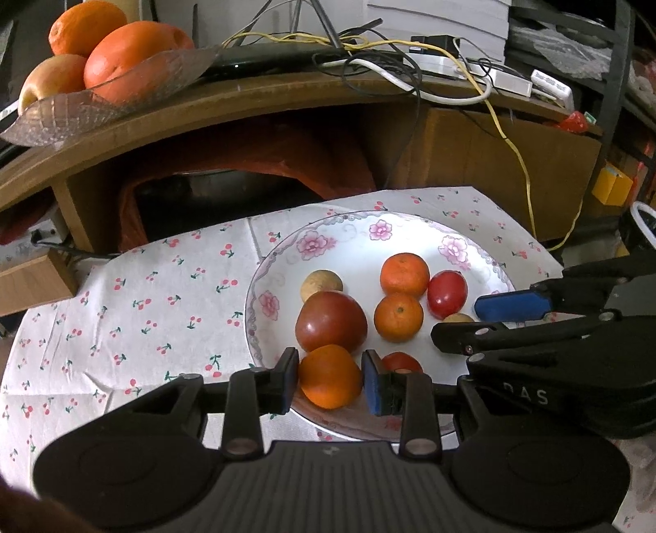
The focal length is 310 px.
Taking depth into account, what's the distance between the surface at (449, 287) and the surface at (196, 317) in inches? A rough figure will do. Reply in plain English.
roughly 7 in

Taking depth into account, what's the distance between the surface at (480, 206) and the surface at (571, 304) in inches? A rough figure will do. Reply in plain English.
roughly 9 in

Taking depth into account, what's the distance between the surface at (514, 258) and the surface at (420, 36) in inches? A rough figure will do. Reply in plain English.
roughly 18 in

Work out how far the surface at (449, 287) is from the camera's viewpoint. Answer in inches. A rough figure will do. Reply in plain English.
Close to 7 in.

Figure out whether the surface at (420, 36) or the surface at (571, 304) is nearer the camera. Reply in plain English.
Closer: the surface at (571, 304)

